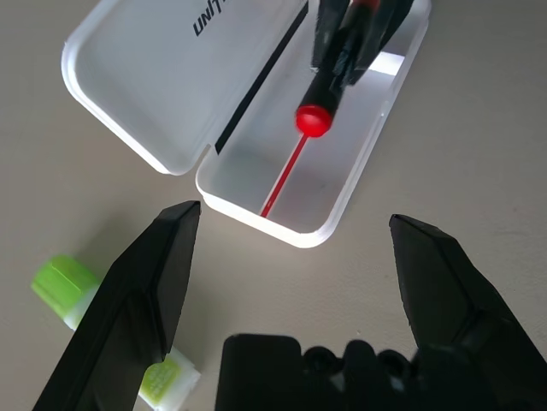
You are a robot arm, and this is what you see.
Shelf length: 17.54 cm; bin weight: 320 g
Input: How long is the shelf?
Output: The shelf is 17.54 cm long.
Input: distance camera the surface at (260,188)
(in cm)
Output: 20.8
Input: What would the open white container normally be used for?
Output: It is normally used to store or carry small items.
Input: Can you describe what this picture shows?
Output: A wrist or gripper camera looks down at a grey surface with an open white plastic case on it. A red and black tool with a thin red shaft is over the case, with dark gripper-like parts around its upper end. Two white items with green parts lie at the lower left, partly hidden by a black gripper finger.
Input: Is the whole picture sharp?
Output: No, it's slightly soft.
